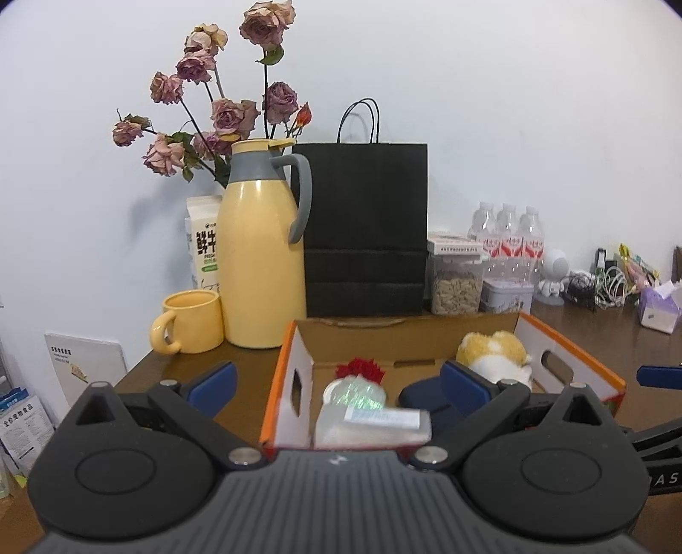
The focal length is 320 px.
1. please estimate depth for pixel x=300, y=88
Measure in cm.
around 59.9 centimetres
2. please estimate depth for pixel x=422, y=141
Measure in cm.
around 62.8 centimetres
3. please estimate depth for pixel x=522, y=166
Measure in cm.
around 63.0 centimetres
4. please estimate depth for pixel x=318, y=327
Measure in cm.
around 40.0 centimetres
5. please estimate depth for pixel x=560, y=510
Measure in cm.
around 3.5 centimetres
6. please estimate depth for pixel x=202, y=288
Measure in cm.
around 53.0 centimetres
